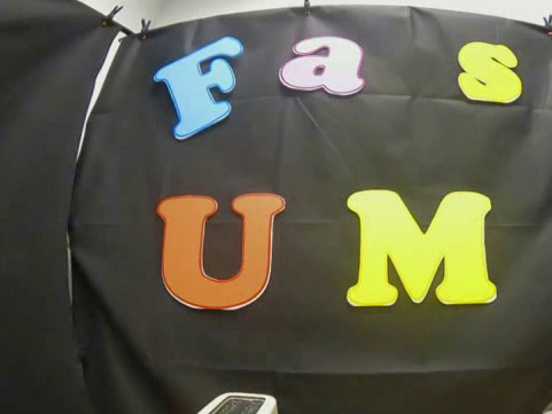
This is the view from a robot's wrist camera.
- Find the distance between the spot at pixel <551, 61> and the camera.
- Roughly 80.2 cm
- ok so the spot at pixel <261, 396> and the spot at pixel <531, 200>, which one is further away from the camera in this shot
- The spot at pixel <531, 200>
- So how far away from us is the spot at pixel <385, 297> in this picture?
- Roughly 73.3 cm
